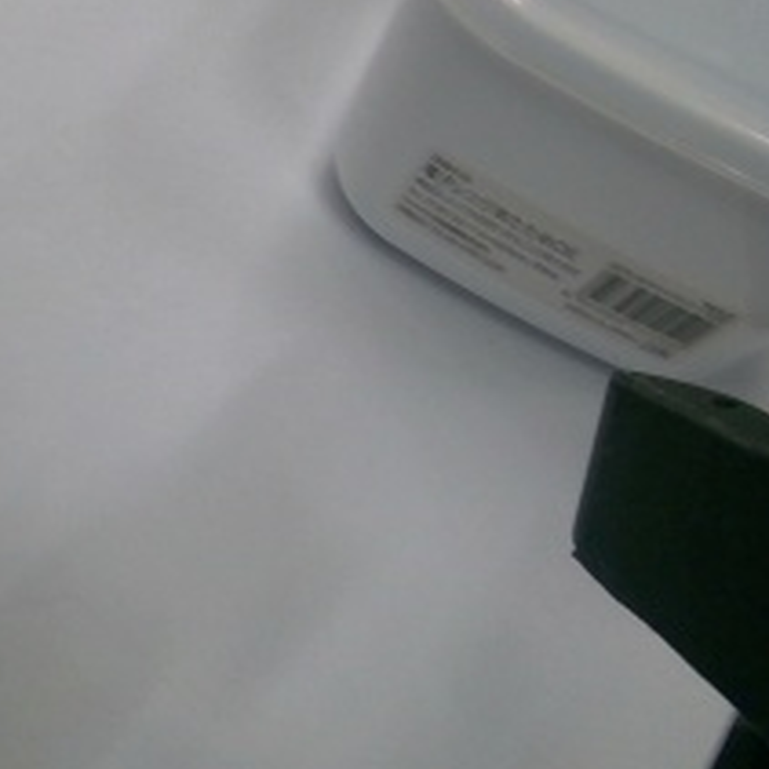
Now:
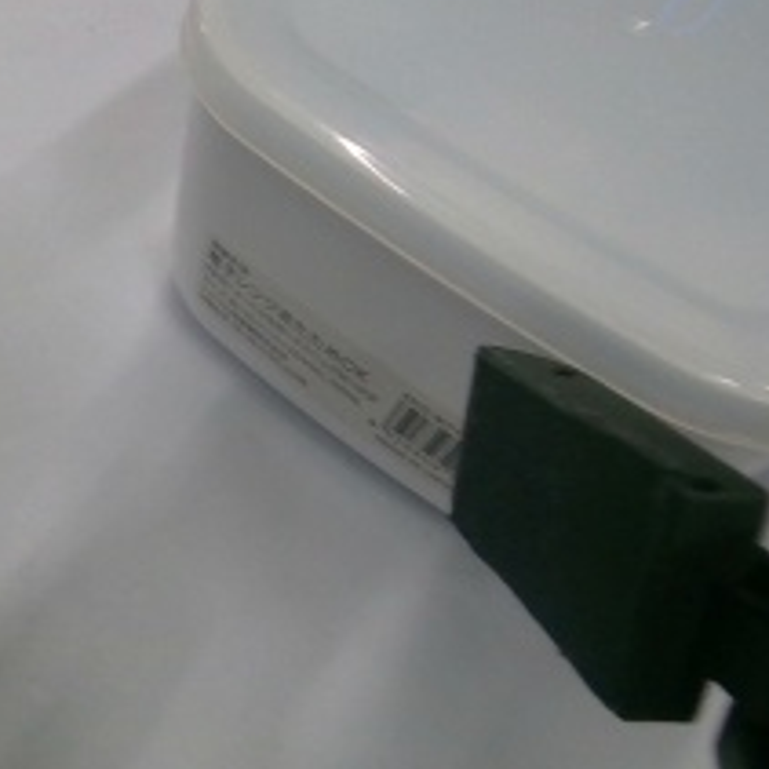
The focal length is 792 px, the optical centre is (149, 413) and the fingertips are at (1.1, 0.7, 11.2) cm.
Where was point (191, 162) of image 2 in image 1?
[393, 56]
